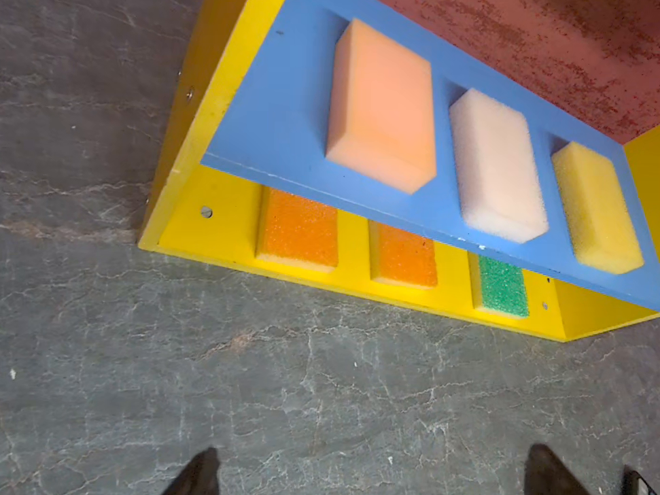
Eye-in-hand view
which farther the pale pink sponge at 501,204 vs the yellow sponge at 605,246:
The yellow sponge
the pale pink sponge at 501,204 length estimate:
0.12m
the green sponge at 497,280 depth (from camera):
0.52m
